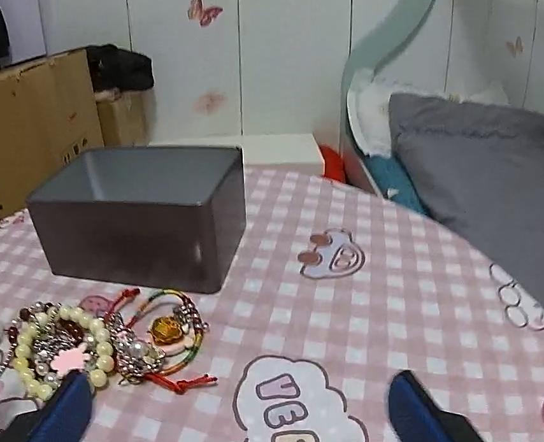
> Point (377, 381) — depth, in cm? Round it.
Approx. 19 cm
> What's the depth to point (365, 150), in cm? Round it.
Approx. 121 cm
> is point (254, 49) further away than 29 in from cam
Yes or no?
Yes
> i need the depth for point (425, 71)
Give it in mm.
Approx. 1358 mm
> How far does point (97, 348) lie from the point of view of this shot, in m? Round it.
Approx. 0.20 m
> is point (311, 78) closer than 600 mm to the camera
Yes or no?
No
